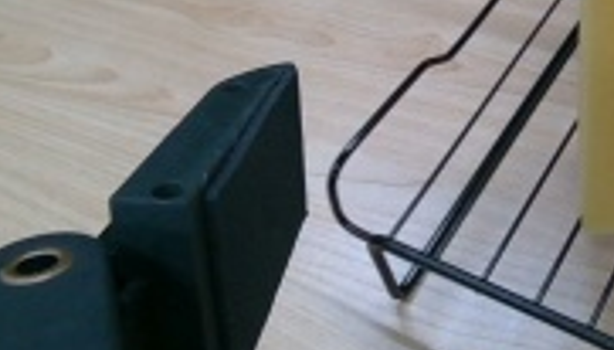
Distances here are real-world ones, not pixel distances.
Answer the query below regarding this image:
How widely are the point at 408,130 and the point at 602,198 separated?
0.394 ft

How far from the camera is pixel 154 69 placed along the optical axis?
0.39 meters

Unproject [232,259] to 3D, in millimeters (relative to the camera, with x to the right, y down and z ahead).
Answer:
(-7, 8, 79)

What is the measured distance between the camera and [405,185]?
0.30m

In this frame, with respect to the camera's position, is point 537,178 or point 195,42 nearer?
point 537,178

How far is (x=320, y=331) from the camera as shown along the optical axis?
0.27 m

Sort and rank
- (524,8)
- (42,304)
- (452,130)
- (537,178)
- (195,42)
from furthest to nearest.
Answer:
(195,42) > (524,8) > (452,130) > (537,178) > (42,304)

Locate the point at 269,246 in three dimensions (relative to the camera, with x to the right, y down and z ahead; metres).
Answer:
(-0.004, 0.008, 0.089)

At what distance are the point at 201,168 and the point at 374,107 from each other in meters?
0.26

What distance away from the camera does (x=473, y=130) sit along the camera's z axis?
1.002ft

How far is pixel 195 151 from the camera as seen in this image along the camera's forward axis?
81 mm

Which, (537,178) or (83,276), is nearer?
(83,276)

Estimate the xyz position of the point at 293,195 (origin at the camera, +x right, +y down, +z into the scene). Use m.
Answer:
(-0.001, 0.002, 0.098)

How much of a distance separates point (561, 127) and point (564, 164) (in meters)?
0.02

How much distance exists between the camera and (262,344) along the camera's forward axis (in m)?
0.28

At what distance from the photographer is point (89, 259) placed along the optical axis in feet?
0.24

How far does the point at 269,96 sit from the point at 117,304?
0.03 m

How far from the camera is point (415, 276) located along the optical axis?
27.1cm

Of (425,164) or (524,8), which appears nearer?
(425,164)

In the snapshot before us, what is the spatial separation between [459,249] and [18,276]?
218mm

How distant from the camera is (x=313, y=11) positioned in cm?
38.3

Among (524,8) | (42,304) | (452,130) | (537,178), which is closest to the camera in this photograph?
(42,304)
